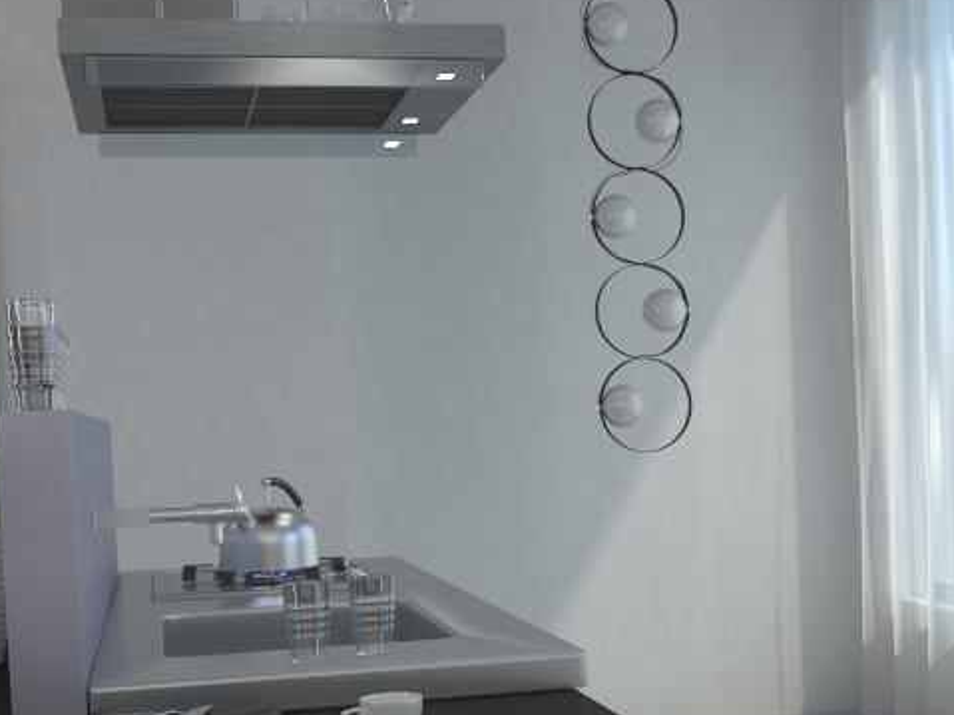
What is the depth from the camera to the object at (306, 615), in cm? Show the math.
Edge pixels: (304, 578), (311, 662)
Actual size across the line of sight: about 12.6 cm
Apparent size = sqrt((311 - 304)^2 + (662 - 578)^2) = 84 px
Focal length: about 1770 px
Depth = focal length * actual size / apparent size = 1770 * 12.6 / 84 = 265.5 cm
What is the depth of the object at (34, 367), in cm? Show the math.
Edge pixels: (38, 326), (38, 409)
Actual size across the line of sight: about 11.9 cm
Apparent size = 409 - 326 = 83 px
Depth = focal length * actual size / apparent size = 1770 * 11.9 / 83 = 253.8 cm
